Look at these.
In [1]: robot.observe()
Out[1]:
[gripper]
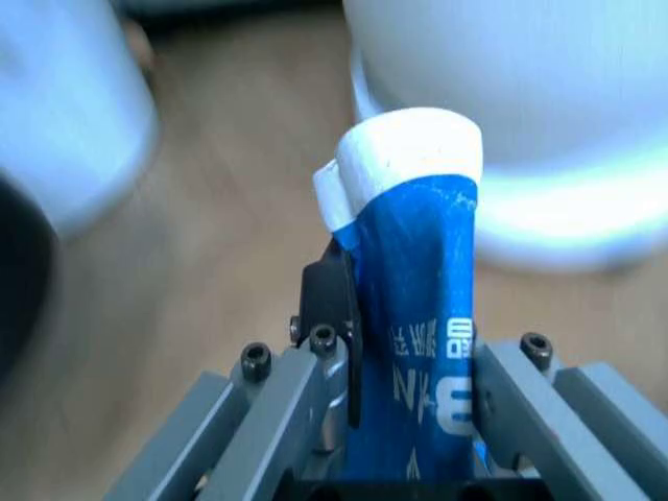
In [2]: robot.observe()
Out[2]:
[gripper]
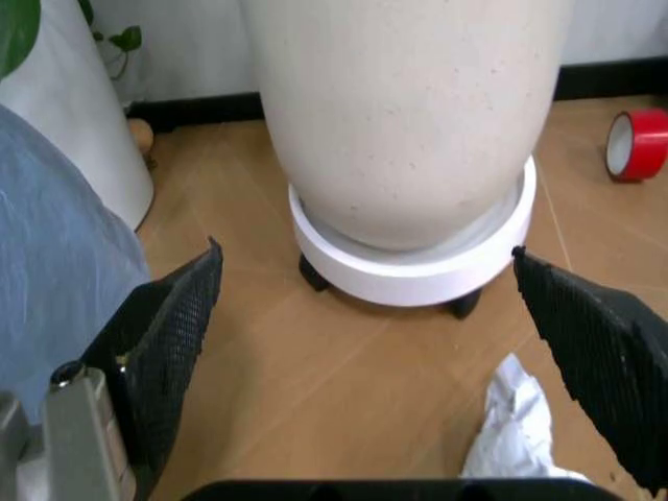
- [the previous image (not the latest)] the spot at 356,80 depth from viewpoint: 0.42 m
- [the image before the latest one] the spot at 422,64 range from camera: 0.27 m
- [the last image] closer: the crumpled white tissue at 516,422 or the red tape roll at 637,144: the crumpled white tissue
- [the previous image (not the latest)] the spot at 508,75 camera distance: 0.24 m
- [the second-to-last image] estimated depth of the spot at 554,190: 0.29 m
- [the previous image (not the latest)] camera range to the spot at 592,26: 0.20 m
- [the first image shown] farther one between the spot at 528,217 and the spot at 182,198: the spot at 182,198
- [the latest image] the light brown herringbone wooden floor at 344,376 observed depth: 0.50 m
